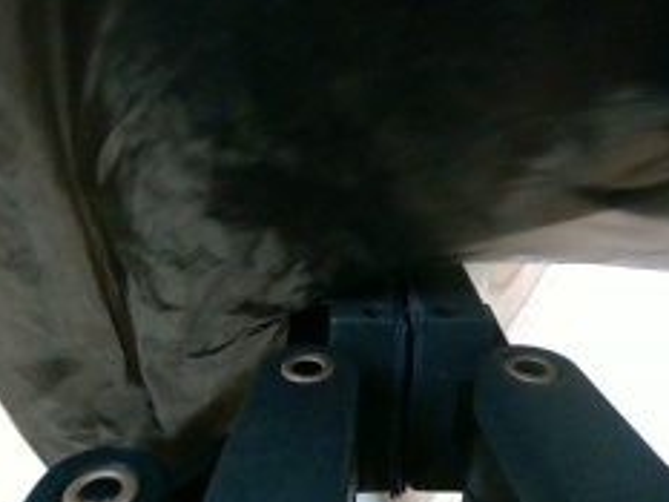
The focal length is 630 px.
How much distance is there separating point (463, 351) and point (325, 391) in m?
0.02

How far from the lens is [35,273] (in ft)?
0.31

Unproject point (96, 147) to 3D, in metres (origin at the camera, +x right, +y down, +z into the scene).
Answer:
(-0.032, -0.014, 0.084)

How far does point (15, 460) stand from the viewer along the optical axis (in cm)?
18.5

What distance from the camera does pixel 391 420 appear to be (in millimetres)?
83

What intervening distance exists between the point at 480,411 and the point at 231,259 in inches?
1.69

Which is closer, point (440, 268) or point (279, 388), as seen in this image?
point (279, 388)

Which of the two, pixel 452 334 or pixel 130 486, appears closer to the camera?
pixel 130 486

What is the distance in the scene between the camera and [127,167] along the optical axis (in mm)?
85

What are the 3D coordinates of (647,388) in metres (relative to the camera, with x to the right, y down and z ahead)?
(0.090, 0.040, 0.180)

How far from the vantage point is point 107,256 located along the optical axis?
0.308 ft

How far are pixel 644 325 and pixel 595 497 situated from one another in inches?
5.98

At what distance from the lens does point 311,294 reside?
9.5 cm

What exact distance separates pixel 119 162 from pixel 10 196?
17mm

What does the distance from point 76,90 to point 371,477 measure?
64mm

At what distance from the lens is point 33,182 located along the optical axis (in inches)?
3.40

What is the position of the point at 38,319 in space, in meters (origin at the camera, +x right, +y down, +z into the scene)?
(-0.048, 0.011, 0.101)

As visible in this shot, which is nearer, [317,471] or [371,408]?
[317,471]

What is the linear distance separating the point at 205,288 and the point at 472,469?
4.7 cm

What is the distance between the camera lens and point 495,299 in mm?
195

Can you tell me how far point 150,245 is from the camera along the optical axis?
0.09m
